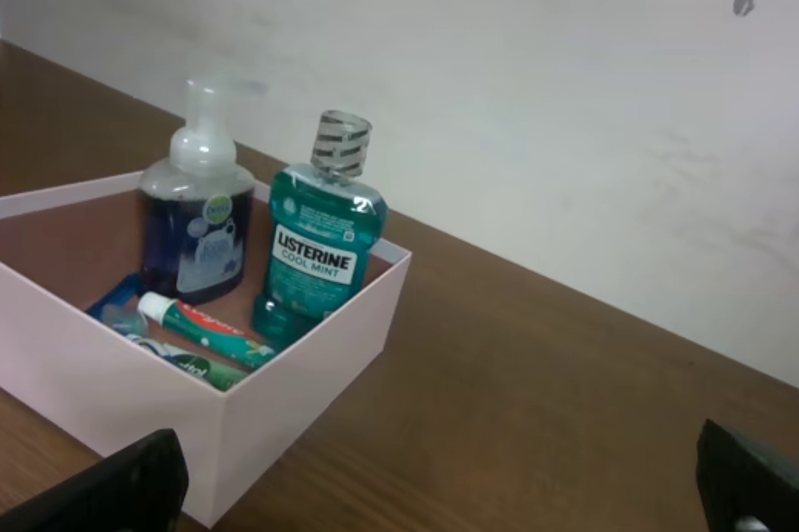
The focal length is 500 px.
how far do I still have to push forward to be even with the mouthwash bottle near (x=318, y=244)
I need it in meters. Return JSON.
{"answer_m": 0.230}
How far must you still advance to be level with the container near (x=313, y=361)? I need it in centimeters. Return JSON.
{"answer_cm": 15.4}
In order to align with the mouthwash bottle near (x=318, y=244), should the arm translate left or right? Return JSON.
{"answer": "left"}
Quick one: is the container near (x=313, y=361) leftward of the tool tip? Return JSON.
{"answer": true}
